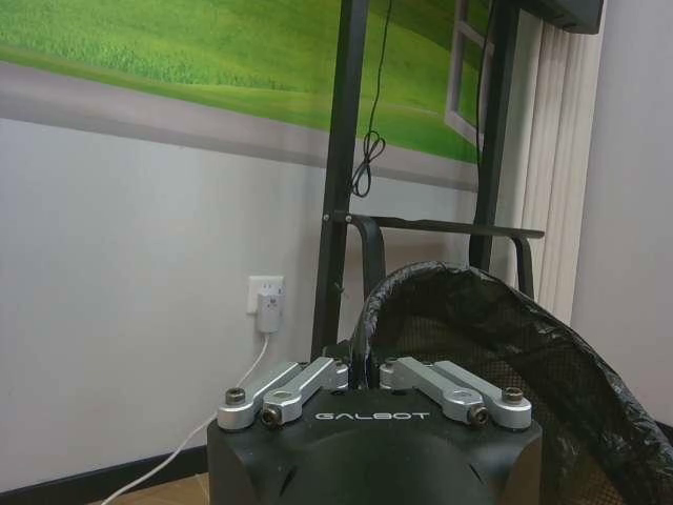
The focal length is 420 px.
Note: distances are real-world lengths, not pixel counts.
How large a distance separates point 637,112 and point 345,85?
1.024 metres

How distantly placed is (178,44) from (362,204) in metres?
0.528

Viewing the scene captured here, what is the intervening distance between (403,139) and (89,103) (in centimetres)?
71.9

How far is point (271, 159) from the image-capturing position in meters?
0.900

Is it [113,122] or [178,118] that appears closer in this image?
[113,122]

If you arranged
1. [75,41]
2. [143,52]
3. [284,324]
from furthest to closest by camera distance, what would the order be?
1. [284,324]
2. [143,52]
3. [75,41]

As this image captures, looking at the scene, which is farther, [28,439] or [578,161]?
[578,161]

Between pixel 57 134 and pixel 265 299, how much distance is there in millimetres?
483

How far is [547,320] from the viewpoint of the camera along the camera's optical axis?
29.0cm

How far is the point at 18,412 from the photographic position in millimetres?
703

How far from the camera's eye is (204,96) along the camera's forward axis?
2.642ft

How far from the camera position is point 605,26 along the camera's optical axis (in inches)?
52.82

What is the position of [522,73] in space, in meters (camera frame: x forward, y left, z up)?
(1.171, -0.519, 0.523)

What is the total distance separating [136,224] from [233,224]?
7.44 inches

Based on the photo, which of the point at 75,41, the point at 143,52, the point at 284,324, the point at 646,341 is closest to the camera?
the point at 75,41

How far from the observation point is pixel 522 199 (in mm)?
1191

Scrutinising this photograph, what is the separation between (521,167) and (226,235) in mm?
841

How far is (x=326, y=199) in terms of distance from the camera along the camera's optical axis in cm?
85.1

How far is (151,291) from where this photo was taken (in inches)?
31.41

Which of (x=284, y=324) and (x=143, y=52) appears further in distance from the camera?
(x=284, y=324)

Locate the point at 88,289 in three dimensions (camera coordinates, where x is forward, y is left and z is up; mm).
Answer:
(737, 451, -59)

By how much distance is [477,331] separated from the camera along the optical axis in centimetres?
31.0

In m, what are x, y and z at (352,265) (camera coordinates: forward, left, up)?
(1.056, -0.033, -0.022)
